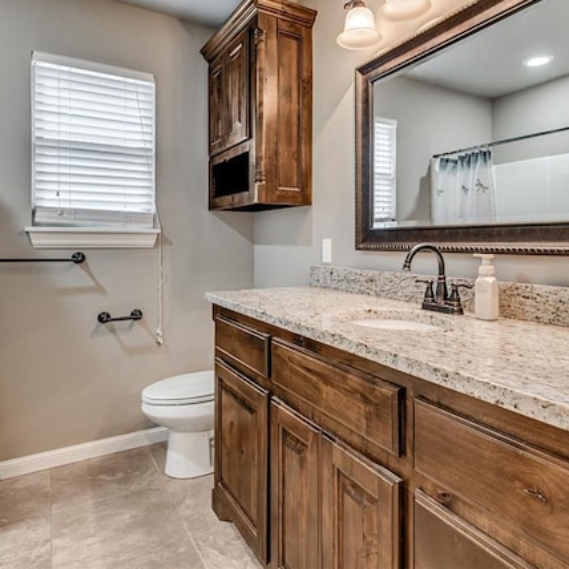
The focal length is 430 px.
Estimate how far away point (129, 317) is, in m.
2.408
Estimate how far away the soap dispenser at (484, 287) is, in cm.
125.3
